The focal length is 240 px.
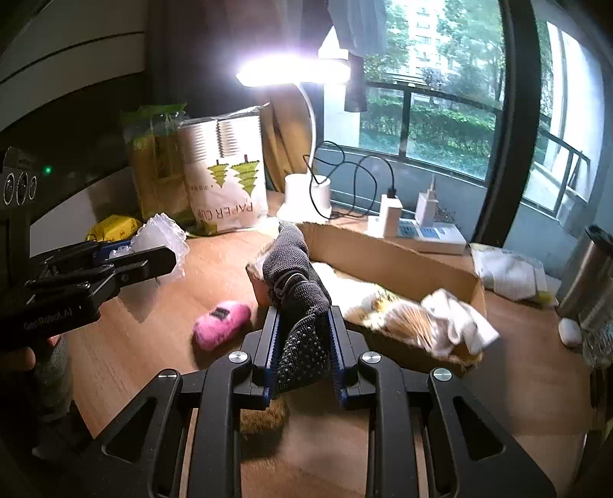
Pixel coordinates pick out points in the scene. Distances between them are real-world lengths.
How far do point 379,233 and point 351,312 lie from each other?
18.6cm

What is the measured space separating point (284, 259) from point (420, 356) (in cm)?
14.9

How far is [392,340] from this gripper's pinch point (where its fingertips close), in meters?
0.099

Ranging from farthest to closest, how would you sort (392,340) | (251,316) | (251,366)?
(251,316) > (392,340) > (251,366)

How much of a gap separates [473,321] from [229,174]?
390 mm

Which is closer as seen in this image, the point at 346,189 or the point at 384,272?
the point at 384,272

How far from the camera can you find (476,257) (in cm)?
33.7

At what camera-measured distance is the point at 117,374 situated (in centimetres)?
19.3

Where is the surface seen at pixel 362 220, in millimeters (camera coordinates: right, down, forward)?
(122, -61, 468)

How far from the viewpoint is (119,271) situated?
10.7cm

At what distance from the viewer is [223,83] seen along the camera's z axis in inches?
15.37

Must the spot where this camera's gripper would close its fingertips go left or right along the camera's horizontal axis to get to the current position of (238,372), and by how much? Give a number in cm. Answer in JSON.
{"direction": "left", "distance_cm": 2.3}

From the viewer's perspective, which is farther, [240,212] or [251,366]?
[240,212]

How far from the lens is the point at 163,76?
1.243 ft

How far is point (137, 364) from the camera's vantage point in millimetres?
211

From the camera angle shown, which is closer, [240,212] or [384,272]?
[384,272]

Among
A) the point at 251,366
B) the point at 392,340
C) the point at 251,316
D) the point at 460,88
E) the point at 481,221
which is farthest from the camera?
the point at 481,221

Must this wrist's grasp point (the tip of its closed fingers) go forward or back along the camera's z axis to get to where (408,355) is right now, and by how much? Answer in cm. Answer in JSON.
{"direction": "forward", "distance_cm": 5.2}

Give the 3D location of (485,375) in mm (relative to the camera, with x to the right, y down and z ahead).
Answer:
(218, 149, 186)

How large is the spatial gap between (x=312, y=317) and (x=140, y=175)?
438 mm

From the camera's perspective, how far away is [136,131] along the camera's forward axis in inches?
12.26

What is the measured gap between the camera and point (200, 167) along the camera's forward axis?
347 millimetres

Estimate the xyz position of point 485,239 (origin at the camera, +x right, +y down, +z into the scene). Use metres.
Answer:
(0.418, -0.024, 0.418)

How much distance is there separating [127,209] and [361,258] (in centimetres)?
57.0

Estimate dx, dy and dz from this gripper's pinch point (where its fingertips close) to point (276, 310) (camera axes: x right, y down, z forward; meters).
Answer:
(-0.014, -0.006, -0.012)

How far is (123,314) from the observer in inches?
10.51

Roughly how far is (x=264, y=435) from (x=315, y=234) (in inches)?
10.44
